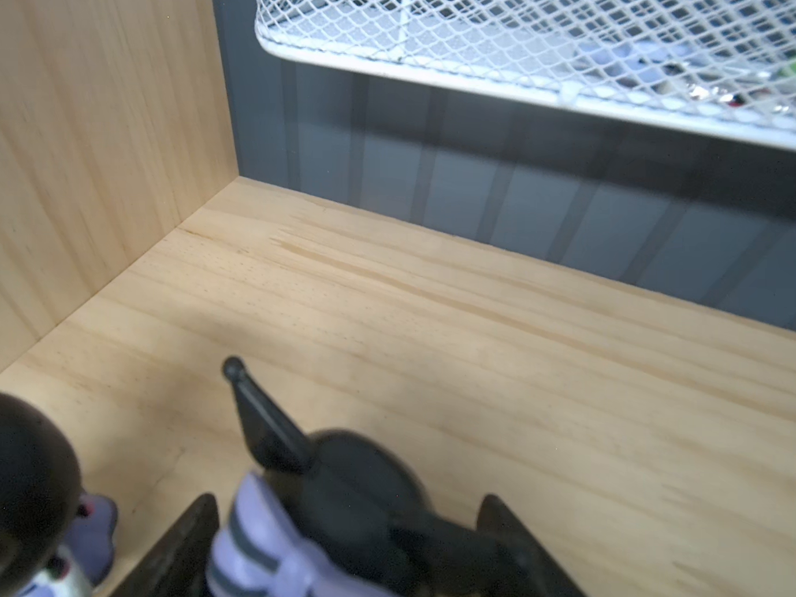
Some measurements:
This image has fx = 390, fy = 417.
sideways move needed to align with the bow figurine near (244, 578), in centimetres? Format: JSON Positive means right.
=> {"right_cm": -1.4}
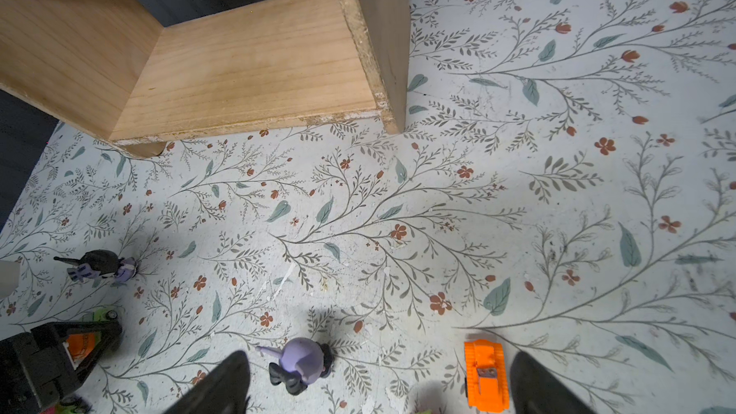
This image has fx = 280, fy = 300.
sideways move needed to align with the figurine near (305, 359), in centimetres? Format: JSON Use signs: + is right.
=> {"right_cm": -5.7}
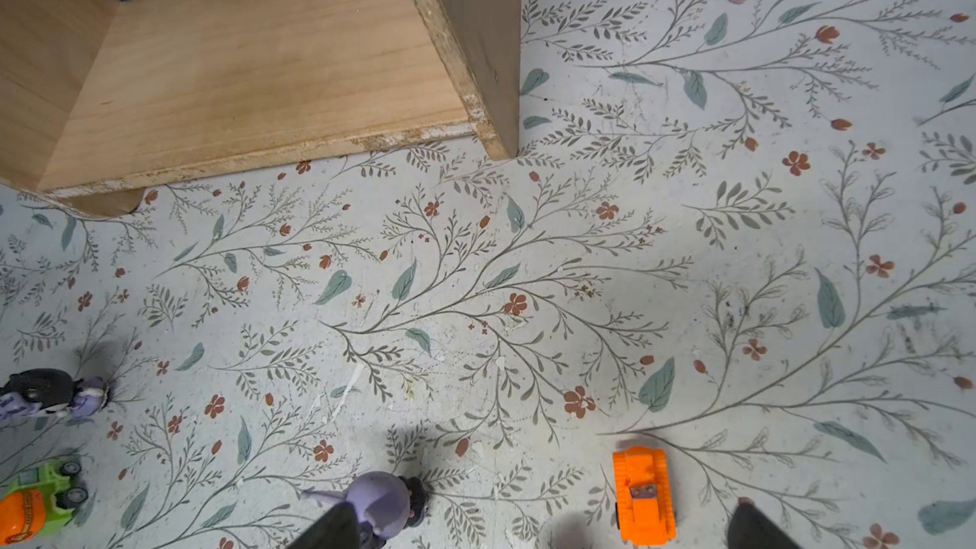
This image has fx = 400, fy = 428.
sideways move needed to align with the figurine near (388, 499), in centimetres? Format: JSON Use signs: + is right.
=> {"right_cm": -8.0}
